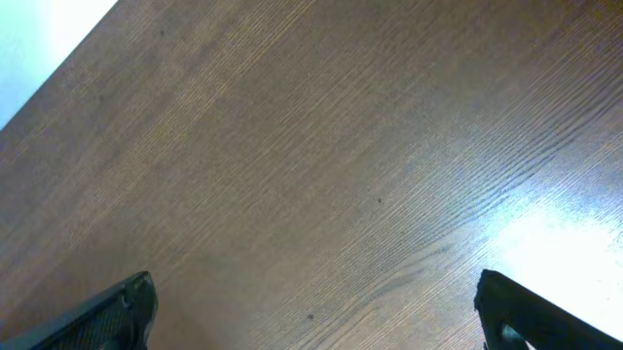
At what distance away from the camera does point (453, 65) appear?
30.7 centimetres

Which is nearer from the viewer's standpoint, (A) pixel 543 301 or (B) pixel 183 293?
(A) pixel 543 301

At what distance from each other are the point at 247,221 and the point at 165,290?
0.122 m

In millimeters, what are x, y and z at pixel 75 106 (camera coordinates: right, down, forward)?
(-253, -73, 339)

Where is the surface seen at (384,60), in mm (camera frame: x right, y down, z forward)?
(74, -112, 311)

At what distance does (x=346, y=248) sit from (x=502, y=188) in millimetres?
167

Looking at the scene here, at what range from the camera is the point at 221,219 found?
1.098ft

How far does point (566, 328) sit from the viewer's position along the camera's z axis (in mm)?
62

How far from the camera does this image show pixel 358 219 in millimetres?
324

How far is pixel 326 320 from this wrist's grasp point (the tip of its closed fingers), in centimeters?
26.8

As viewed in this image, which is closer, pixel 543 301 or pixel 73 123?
pixel 543 301

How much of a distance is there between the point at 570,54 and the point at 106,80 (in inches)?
18.37

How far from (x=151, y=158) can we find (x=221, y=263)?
135mm

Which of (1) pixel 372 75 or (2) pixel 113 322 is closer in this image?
(2) pixel 113 322

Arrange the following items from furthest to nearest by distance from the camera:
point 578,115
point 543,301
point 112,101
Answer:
point 112,101, point 578,115, point 543,301

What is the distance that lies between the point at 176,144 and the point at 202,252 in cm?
11.9

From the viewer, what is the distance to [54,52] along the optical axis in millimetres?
324

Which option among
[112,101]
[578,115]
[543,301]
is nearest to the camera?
[543,301]

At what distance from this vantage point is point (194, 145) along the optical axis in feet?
1.088

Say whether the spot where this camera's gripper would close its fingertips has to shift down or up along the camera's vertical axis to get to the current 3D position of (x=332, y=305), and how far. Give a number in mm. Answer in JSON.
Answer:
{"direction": "down", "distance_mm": 104}

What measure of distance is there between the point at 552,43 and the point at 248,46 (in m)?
0.294

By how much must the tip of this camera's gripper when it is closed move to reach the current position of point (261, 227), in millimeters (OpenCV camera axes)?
(-49, 21, 237)

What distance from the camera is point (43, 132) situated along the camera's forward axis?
34.4 centimetres

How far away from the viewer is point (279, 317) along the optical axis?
0.337 metres

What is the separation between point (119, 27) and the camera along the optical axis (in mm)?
329

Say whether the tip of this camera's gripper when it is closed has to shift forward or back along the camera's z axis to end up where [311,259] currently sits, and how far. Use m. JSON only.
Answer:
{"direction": "forward", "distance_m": 0.236}

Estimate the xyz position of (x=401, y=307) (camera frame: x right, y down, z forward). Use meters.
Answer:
(0.096, 0.139, 0.327)
